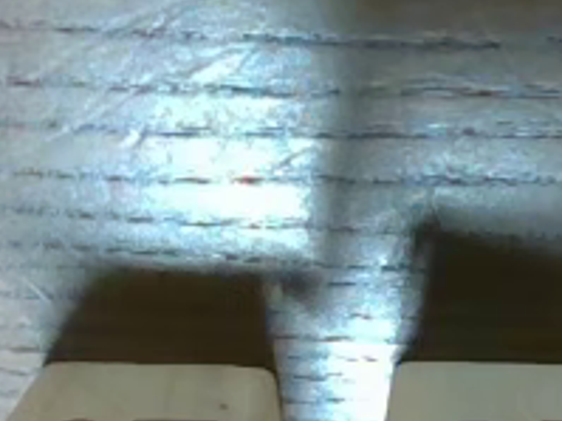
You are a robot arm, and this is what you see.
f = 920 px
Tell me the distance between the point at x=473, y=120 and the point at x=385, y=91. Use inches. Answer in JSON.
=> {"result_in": 0.4}
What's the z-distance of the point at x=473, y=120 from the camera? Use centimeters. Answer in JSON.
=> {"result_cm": 9.5}
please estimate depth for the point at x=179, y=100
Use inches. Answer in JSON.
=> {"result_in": 4.0}
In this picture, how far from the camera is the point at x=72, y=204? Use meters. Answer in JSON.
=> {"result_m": 0.111}
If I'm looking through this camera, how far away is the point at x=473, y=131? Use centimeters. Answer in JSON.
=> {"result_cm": 9.6}
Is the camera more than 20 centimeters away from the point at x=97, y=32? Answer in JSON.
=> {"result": false}
